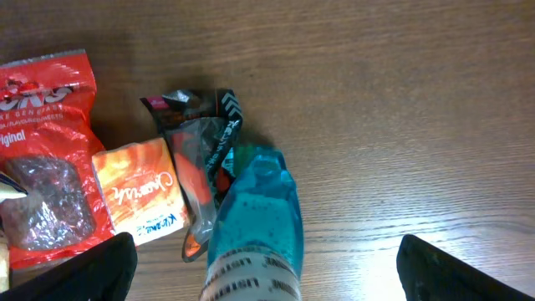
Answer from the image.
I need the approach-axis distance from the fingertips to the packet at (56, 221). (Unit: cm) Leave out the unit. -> 8.9
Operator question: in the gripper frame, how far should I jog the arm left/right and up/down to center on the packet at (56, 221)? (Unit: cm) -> 15.9 left, 6.3 down
